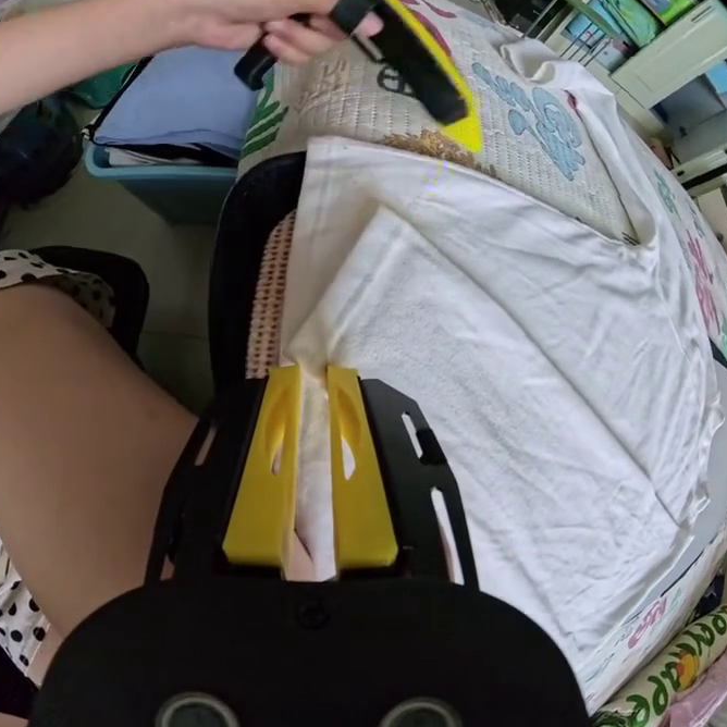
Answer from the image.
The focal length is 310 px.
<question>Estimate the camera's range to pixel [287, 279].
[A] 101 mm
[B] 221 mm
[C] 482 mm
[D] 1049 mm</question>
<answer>[B] 221 mm</answer>
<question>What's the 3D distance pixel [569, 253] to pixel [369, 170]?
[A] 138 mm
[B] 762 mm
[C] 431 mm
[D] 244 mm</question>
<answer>[D] 244 mm</answer>
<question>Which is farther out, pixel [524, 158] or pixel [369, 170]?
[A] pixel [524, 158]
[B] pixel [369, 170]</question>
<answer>[A] pixel [524, 158]</answer>
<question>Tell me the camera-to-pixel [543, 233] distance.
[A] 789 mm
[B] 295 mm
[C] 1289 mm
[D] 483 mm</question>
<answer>[B] 295 mm</answer>
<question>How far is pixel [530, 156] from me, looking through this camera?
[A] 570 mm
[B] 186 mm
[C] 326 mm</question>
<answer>[C] 326 mm</answer>
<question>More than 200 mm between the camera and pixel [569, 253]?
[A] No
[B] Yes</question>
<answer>[B] Yes</answer>
